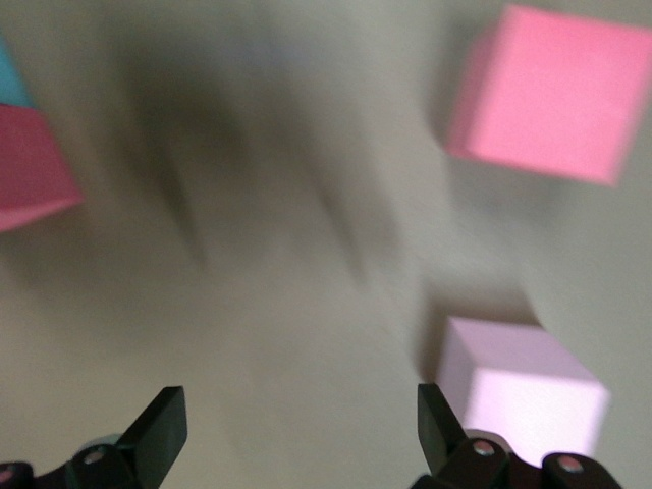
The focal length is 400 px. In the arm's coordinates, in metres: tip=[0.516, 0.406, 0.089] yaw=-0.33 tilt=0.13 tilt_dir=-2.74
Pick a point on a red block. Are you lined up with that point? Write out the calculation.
Red block: at (37, 183)
Where the gripper would land: (323, 310)
Offset right in the image ≈ -0.160 m
Offset up in the image ≈ 0.084 m
Image right, in the arm's axes = (cos(yaw), sin(yaw)) = (cos(-0.33), sin(-0.33)) = (0.946, -0.324)
Image up, in the arm's axes = (-sin(yaw), cos(yaw)) = (0.324, 0.946)
Move = offset right × image right + offset up × image up = -0.160 × (0.946, -0.324) + 0.084 × (0.324, 0.946) = (-0.124, 0.131) m
New position = tip + move = (0.516, 0.406) + (-0.124, 0.131) = (0.392, 0.537) m
Distance to move = √((-0.124)² + 0.131²) = 0.180 m
Lined up (within 0.02 m)? 0.180 ≥ 0.02, so no
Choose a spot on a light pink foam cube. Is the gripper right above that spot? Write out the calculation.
Light pink foam cube: at (553, 94)
Where the gripper would land: (323, 310)
Offset right in the image ≈ 0.103 m
Offset up in the image ≈ 0.119 m
Image right, in the arm's axes = (cos(yaw), sin(yaw)) = (cos(-0.33), sin(-0.33)) = (0.946, -0.324)
Image up, in the arm's axes = (-sin(yaw), cos(yaw)) = (0.324, 0.946)
Move = offset right × image right + offset up × image up = 0.103 × (0.946, -0.324) + 0.119 × (0.324, 0.946) = (0.136, 0.079) m
New position = tip + move = (0.516, 0.406) + (0.136, 0.079) = (0.652, 0.485) m
Distance to move = √(0.136² + 0.079²) = 0.157 m
Lined up (within 0.02 m)? 0.157 ≥ 0.02, so no
